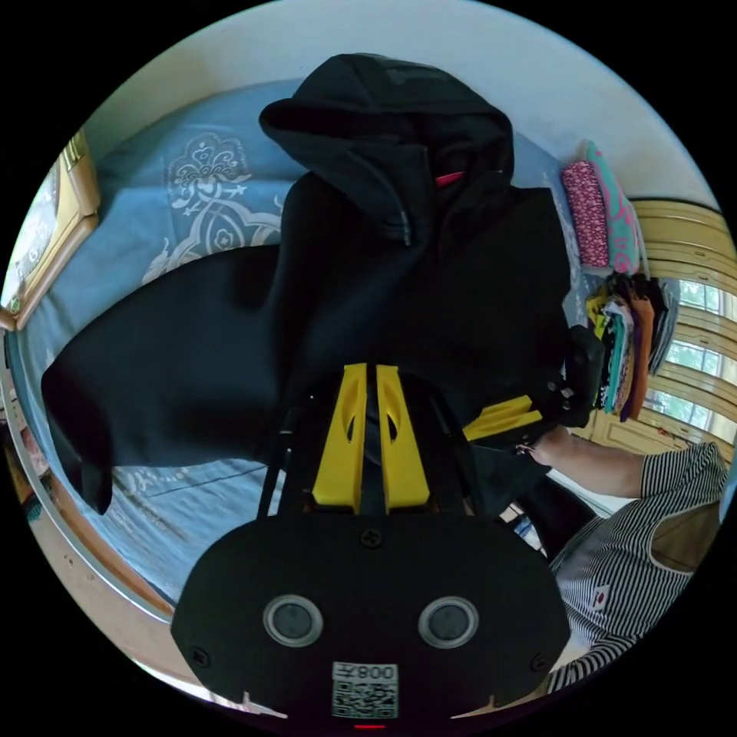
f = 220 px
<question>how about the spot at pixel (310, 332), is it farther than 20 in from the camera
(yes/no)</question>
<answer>no</answer>
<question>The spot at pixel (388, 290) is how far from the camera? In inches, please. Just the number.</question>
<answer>8.5</answer>
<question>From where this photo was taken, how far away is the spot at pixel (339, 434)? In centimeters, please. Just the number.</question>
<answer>8.3</answer>
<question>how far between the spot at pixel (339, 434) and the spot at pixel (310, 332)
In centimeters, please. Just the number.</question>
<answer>14.9</answer>
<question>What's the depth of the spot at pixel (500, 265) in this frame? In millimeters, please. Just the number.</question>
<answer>275</answer>
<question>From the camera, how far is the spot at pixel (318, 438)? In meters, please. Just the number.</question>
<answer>0.081</answer>
